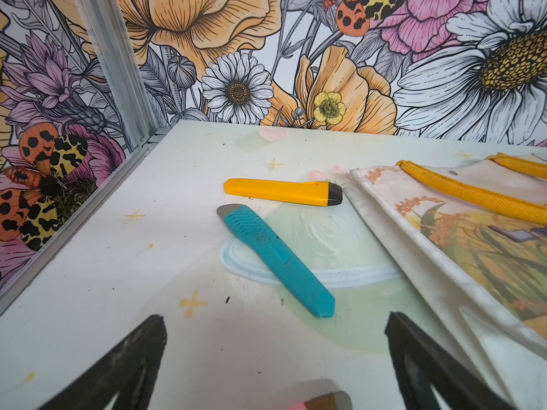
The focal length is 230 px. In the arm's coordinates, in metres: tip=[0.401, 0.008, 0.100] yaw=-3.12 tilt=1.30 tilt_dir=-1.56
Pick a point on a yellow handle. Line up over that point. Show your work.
Yellow handle: pixel (512, 207)
Going straight down, the gripper lands at: (275, 381)
Offset right in the image ~ 0.226 m
Offset up in the image ~ 0.119 m
Image right, in the arm's axes = (cos(yaw), sin(yaw)) = (cos(-3.12), sin(-3.12)) = (-1.000, -0.022)
Image up, in the arm's axes = (-sin(yaw), cos(yaw)) = (0.022, -1.000)
Move = offset right * image right + offset up * image up = 0.226 * (-1.000, -0.022) + 0.119 * (0.022, -1.000) = (-0.223, -0.124) m
Target = tip + move = (0.401, 0.008) + (-0.223, -0.124) = (0.178, -0.116) m
Distance to move = sqrt((-0.223)**2 + (-0.124)**2) = 0.255 m
Lined up already (within 0.02 m)? 0.255 >= 0.02, so no
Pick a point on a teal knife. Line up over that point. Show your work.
Teal knife: pixel (243, 222)
Going straight down, the gripper lands at: (275, 381)
Offset right in the image ~ -0.032 m
Offset up in the image ~ 0.120 m
Image right, in the arm's axes = (cos(yaw), sin(yaw)) = (cos(-3.12), sin(-3.12)) = (-1.000, -0.022)
Image up, in the arm's axes = (-sin(yaw), cos(yaw)) = (0.022, -1.000)
Move = offset right * image right + offset up * image up = -0.032 * (-1.000, -0.022) + 0.120 * (0.022, -1.000) = (0.035, -0.119) m
Target = tip + move = (0.401, 0.008) + (0.035, -0.119) = (0.436, -0.111) m
Distance to move = sqrt(0.035**2 + (-0.119)**2) = 0.124 m
Lined up already (within 0.02 m)? 0.124 >= 0.02, so no
